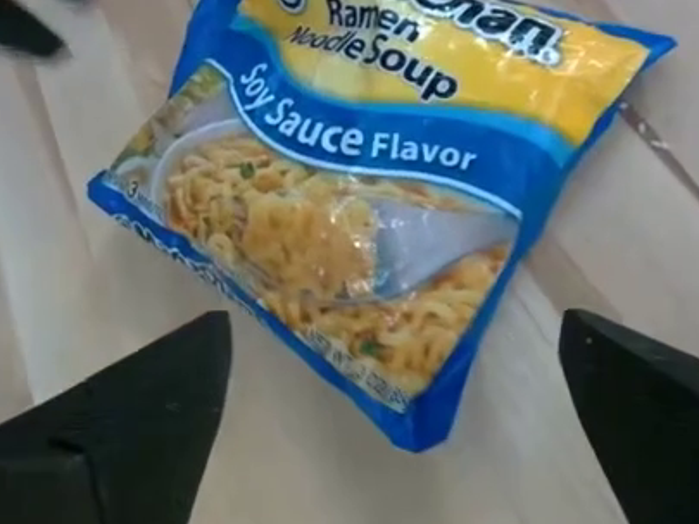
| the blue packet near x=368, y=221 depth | 13.7cm |
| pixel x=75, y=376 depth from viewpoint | 20.9cm |
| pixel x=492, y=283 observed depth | 13.3cm |
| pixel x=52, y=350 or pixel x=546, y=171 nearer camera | pixel x=546, y=171 |
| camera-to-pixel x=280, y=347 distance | 17.7cm |
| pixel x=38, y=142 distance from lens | 24.8cm |
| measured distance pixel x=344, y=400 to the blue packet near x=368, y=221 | 5.8cm |
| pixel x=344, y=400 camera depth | 16.5cm |
